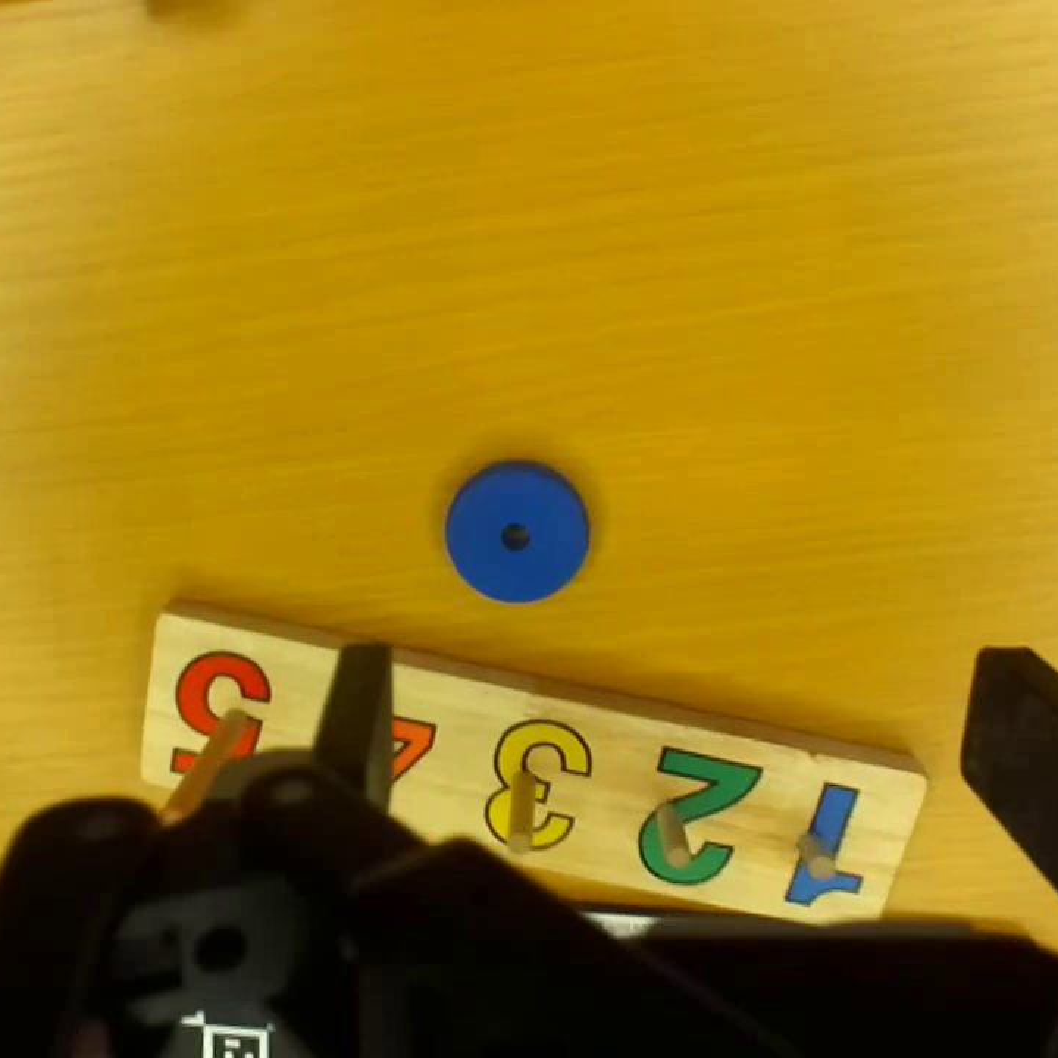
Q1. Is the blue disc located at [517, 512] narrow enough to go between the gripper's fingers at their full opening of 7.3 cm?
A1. Yes.

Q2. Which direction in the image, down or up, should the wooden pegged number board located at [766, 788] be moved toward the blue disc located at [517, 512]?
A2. Up.

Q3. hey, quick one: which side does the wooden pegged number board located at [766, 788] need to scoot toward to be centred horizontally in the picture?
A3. Left.

